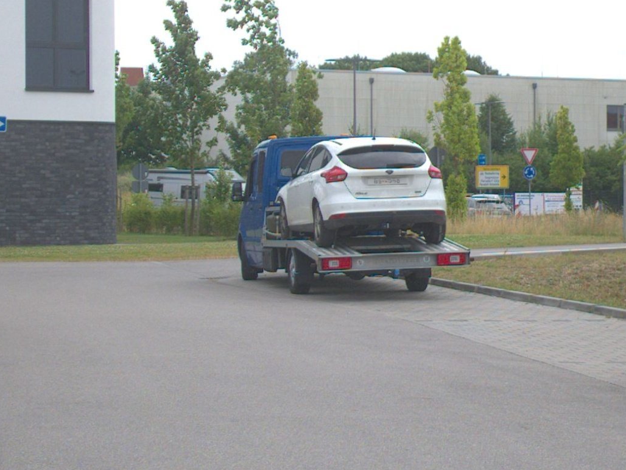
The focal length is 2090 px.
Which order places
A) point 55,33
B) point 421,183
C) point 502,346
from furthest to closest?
point 55,33, point 421,183, point 502,346

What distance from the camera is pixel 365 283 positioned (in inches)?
1083

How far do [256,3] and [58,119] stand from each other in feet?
23.4

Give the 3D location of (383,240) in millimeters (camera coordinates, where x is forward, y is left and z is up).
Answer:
(28756, -980, -73)

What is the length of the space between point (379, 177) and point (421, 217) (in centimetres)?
78

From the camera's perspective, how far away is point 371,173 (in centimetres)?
2767

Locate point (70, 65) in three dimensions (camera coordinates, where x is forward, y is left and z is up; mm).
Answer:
(48942, 5659, 3938)

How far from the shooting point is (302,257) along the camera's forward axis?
30.7 m

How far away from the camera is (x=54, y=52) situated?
48.9 metres

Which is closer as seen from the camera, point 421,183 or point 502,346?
point 502,346

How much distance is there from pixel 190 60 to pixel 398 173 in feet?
104

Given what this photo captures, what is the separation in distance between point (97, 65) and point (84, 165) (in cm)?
244

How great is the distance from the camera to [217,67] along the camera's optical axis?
193 feet

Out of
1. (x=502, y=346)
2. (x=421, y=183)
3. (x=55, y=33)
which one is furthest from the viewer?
(x=55, y=33)

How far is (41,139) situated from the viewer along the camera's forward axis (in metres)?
48.2

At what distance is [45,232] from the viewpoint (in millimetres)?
48337

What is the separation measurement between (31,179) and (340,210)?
70.3ft

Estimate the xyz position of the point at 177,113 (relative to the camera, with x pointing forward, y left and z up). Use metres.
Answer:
(58.47, 3.78, 3.37)

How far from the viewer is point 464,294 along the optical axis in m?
28.5

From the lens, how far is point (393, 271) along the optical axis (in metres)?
27.6

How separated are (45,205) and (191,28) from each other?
41.4 ft

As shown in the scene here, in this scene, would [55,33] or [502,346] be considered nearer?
[502,346]
